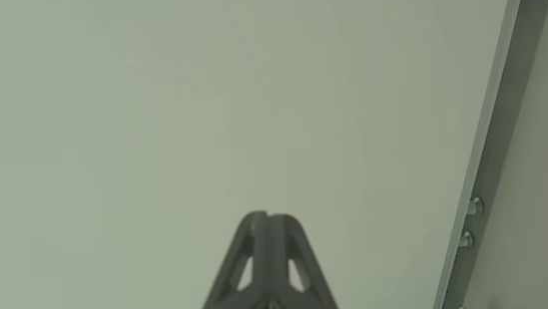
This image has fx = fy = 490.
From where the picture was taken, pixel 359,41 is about 755 millimetres away.
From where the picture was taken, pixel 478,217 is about 1007 millimetres away.
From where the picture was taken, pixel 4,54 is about 704 millimetres away.
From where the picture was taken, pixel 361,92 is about 794 millimetres away.
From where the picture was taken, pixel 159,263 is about 920 millimetres away.
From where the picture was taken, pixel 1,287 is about 905 millimetres away.
